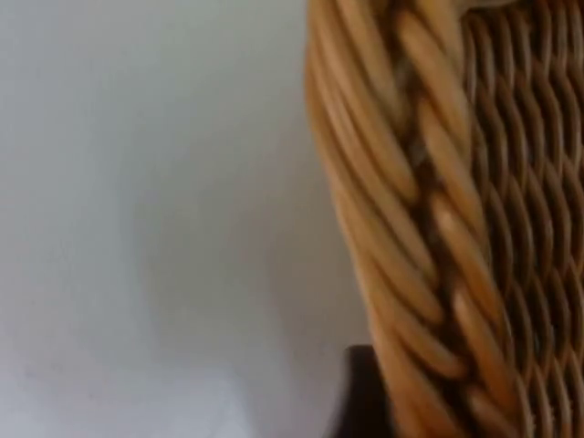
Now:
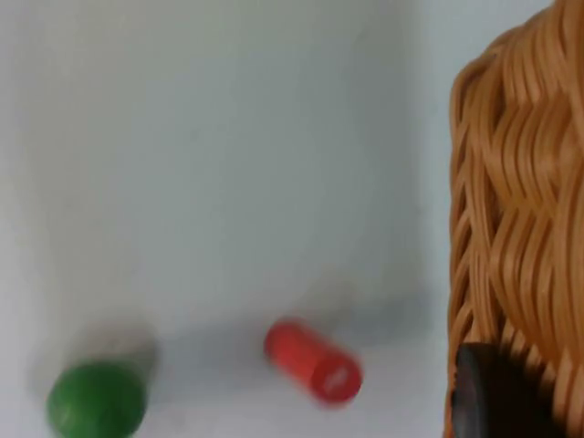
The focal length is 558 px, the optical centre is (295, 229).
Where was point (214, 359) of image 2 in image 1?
out of view
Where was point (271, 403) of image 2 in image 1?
out of view
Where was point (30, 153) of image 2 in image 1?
out of view
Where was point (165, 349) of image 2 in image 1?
out of view
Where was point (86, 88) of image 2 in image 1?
out of view
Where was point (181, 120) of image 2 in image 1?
out of view
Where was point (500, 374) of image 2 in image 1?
on the gripper
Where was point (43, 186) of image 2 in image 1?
out of view
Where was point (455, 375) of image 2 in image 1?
on the gripper
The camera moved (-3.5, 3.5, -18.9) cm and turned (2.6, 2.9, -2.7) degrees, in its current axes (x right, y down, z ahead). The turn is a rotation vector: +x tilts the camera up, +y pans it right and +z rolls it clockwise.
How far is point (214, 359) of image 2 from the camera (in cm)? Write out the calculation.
Match in image 1: out of view, so can't triangulate
Depth: about 30.7 cm
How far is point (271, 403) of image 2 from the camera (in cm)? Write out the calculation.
Match in image 1: out of view, so can't triangulate
Depth: about 32.1 cm
